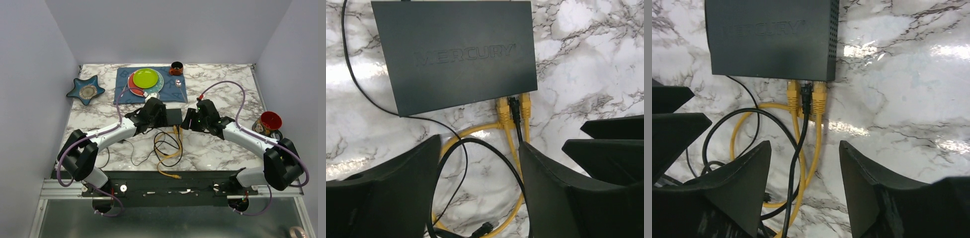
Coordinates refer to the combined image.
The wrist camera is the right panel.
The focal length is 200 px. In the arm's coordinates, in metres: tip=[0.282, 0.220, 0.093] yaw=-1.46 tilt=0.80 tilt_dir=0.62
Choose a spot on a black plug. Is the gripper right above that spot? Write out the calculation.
Black plug: pixel (806, 94)
Spot straight below the gripper: (837, 125)
Error right in the picture ≈ -0.029 m
Error up in the picture ≈ 0.035 m
Picture right, in the arm's axes = (cos(yaw), sin(yaw)) = (cos(-1.46), sin(-1.46)) = (0.111, -0.994)
Picture up, in the arm's axes = (-sin(yaw), cos(yaw)) = (0.994, 0.111)
Move = error right × picture right + error up × picture up = -0.029 × (0.111, -0.994) + 0.035 × (0.994, 0.111) = (0.032, 0.033) m
New position = tip + move = (0.282, 0.220) + (0.032, 0.033) = (0.314, 0.253) m
Distance to move = √(0.032² + 0.033²) = 0.046 m
Lined up (within 0.02 m)? 0.046 ≥ 0.02, so no
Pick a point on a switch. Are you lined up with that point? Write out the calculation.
Switch: pixel (772, 39)
Spot straight below the gripper: (837, 125)
Error right in the picture ≈ -0.061 m
Error up in the picture ≈ 0.091 m
Picture right, in the arm's axes = (cos(yaw), sin(yaw)) = (cos(-1.46), sin(-1.46)) = (0.111, -0.994)
Picture up, in the arm's axes = (-sin(yaw), cos(yaw)) = (0.994, 0.111)
Move = error right × picture right + error up × picture up = -0.061 × (0.111, -0.994) + 0.091 × (0.994, 0.111) = (0.084, 0.071) m
New position = tip + move = (0.282, 0.220) + (0.084, 0.071) = (0.366, 0.291) m
Distance to move = √(0.084² + 0.071²) = 0.110 m
Lined up (within 0.02 m)? 0.110 ≥ 0.02, so no
